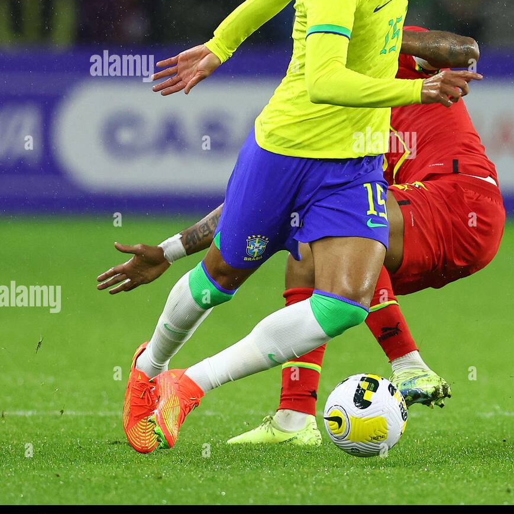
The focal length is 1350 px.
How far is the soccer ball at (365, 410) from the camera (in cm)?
460.9
